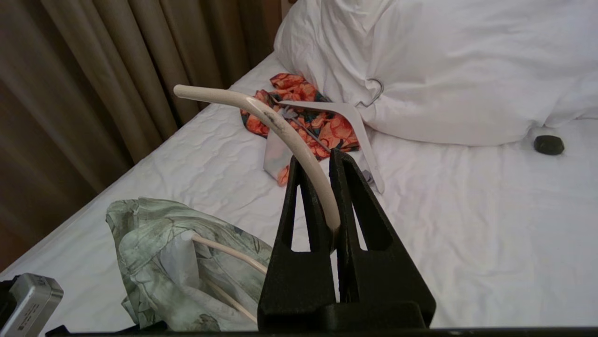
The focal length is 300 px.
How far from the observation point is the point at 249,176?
0.78 metres

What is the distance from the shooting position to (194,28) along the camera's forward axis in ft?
4.84

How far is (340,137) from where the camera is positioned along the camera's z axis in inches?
32.78

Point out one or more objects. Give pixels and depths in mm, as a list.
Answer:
- orange floral garment (304, 113): 892 mm

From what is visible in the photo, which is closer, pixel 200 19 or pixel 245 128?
pixel 245 128

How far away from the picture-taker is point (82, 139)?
1283 mm

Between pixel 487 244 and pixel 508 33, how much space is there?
0.47m

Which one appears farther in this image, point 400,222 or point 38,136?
point 38,136

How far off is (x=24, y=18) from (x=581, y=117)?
5.900 ft

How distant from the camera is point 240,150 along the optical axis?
2.802 feet

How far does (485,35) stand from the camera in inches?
26.36

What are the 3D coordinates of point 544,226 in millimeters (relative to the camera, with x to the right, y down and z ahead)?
(509, 114, 610)

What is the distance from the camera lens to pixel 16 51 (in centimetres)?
104.2

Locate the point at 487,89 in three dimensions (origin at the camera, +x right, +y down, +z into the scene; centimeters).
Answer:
(43.9, -18.8, 69.1)

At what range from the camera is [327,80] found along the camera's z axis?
2.950ft

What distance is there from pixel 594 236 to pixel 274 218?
2.120 ft

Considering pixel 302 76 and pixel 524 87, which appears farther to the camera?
pixel 302 76

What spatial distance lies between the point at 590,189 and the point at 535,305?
0.35 meters
